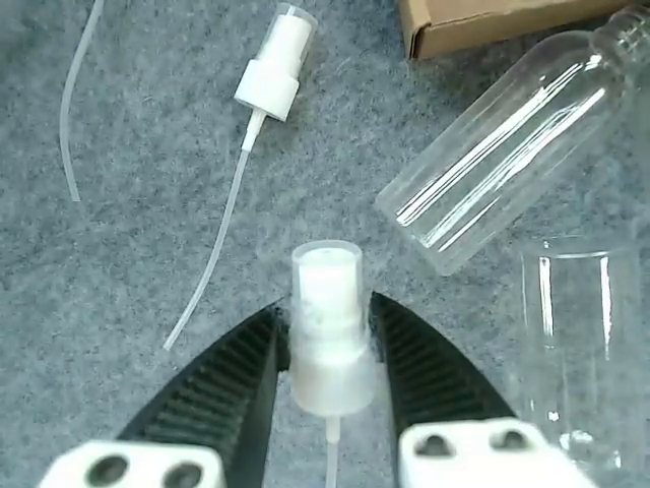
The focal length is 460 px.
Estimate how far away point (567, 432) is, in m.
0.20
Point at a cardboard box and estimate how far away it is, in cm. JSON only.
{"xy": [439, 25], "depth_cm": 14.8}
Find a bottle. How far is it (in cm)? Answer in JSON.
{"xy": [504, 153], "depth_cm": 18.9}
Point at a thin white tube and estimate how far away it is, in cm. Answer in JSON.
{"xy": [86, 35], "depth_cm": 20.6}
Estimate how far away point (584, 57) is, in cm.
15.6
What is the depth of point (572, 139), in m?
0.18
